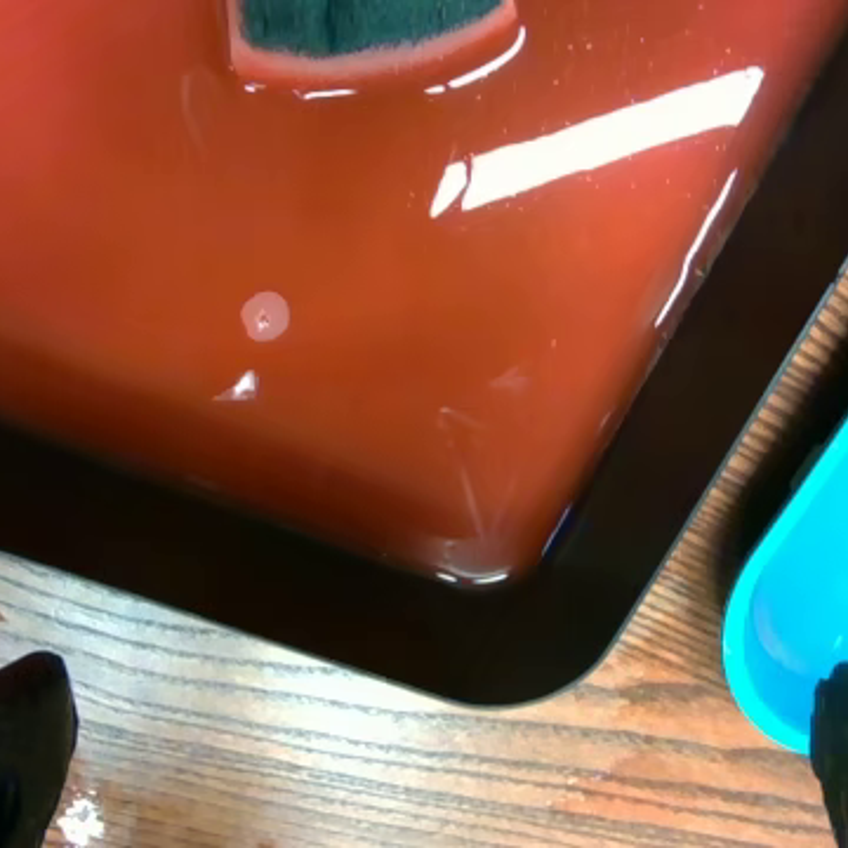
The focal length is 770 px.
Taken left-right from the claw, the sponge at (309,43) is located 26 millimeters left.
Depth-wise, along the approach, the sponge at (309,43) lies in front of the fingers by 95 millimeters.
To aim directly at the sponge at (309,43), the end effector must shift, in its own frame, up.
